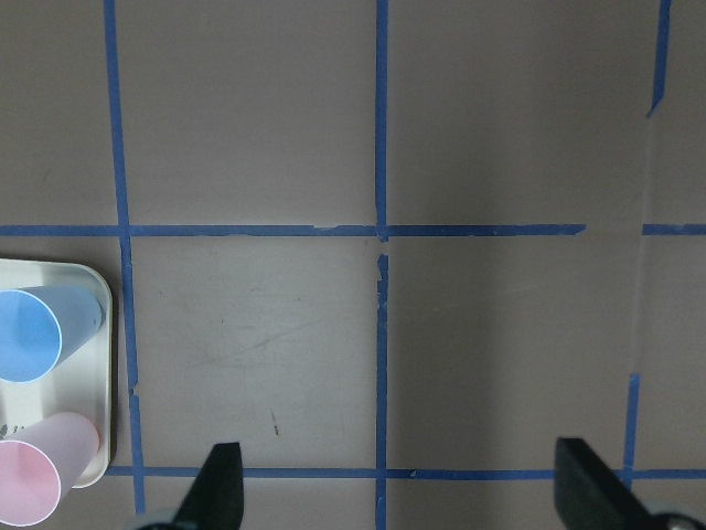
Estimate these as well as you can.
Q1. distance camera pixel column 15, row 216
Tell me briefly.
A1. It's 47.5 cm away.

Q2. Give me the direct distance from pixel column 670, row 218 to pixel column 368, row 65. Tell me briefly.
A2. Somewhere around 30.6 cm.

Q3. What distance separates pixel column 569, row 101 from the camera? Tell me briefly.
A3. 45.2 cm from the camera.

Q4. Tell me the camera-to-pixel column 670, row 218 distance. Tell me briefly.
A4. 46.6 cm from the camera.

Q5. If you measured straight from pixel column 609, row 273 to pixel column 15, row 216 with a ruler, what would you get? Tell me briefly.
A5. Roughly 55.4 cm.

